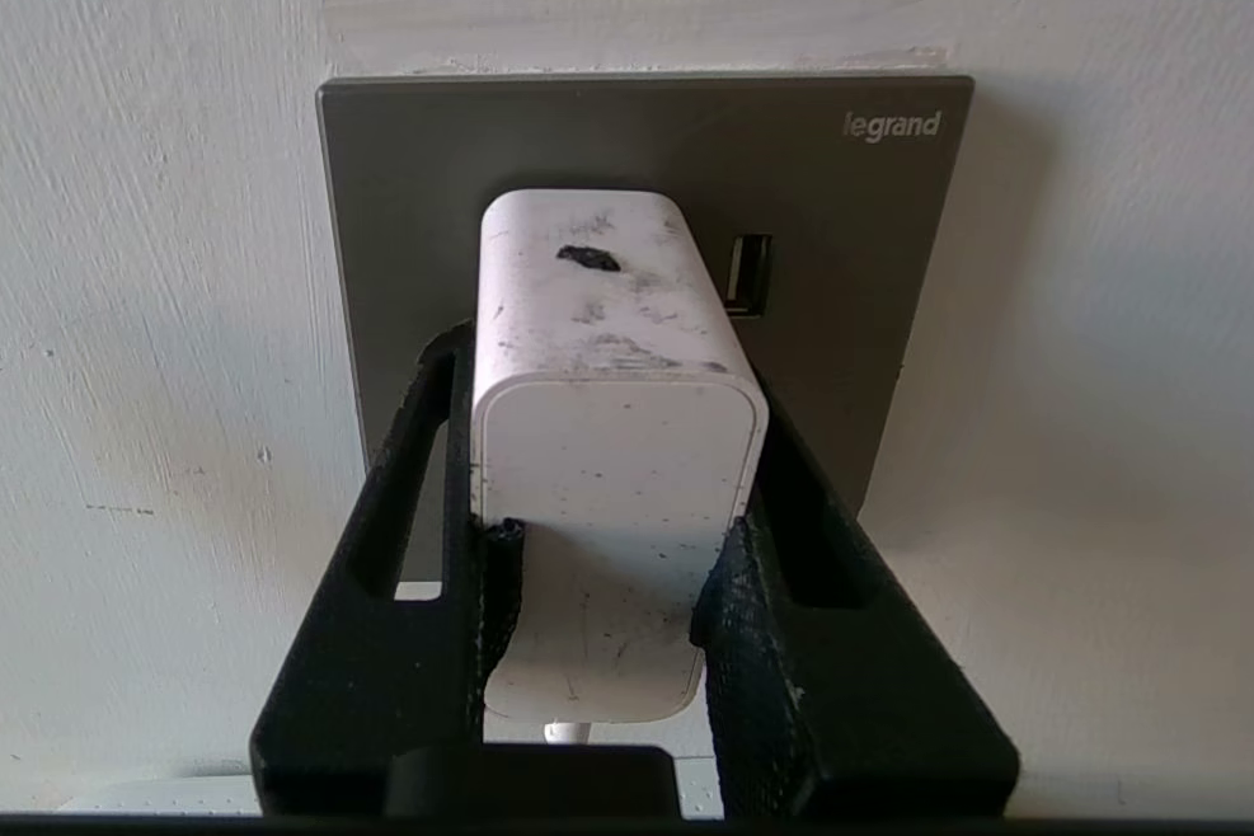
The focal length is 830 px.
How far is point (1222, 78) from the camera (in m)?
0.127
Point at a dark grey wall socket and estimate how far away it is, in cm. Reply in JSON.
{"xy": [798, 164], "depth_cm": 12.6}
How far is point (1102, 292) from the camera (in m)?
0.144
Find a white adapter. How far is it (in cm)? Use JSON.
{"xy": [618, 427], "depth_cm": 9.0}
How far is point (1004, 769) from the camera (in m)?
0.066
